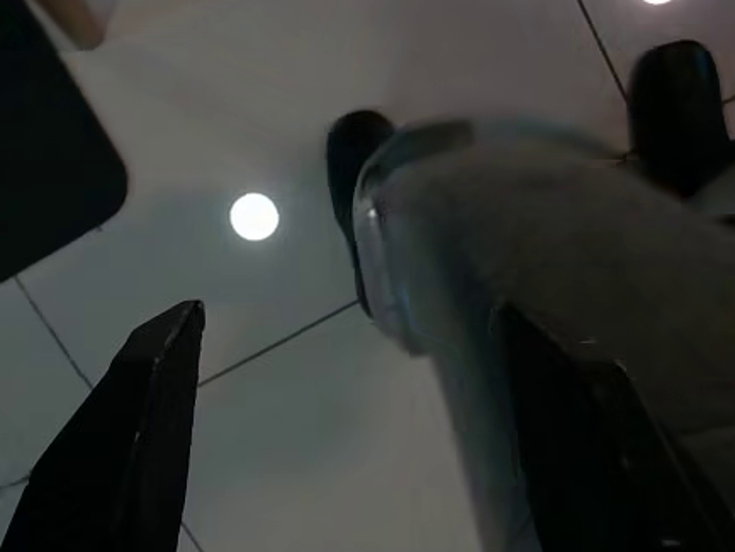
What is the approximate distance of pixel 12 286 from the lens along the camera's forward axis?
0.611 meters

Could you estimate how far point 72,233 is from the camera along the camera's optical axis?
0.605 meters

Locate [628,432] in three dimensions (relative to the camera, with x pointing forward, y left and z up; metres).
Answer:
(0.080, -0.029, -0.018)

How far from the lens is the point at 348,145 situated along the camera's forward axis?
596 millimetres

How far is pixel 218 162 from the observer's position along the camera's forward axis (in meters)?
0.604

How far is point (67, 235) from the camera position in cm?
60.5

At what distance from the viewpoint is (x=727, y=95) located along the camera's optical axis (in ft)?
2.118

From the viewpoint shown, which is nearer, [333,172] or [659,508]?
[659,508]

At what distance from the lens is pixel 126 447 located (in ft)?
0.242

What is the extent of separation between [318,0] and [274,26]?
0.145 feet

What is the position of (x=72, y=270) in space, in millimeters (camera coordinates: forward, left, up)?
(615, 278, 4)

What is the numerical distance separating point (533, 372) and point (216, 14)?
21.54 inches

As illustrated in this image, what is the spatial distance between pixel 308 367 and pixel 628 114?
384mm

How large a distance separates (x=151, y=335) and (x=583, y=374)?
5.7 centimetres

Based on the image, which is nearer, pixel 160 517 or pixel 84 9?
pixel 160 517

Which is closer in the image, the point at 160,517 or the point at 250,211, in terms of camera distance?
the point at 160,517

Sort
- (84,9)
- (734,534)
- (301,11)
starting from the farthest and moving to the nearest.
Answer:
(301,11), (84,9), (734,534)

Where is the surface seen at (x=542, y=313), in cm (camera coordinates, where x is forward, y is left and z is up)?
(10.9, -2.7, -0.6)

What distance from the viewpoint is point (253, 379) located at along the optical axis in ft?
2.183

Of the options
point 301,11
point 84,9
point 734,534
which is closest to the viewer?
point 734,534

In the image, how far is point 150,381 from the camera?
0.268 feet

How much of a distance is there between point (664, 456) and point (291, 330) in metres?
0.589

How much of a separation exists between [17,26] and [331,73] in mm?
275
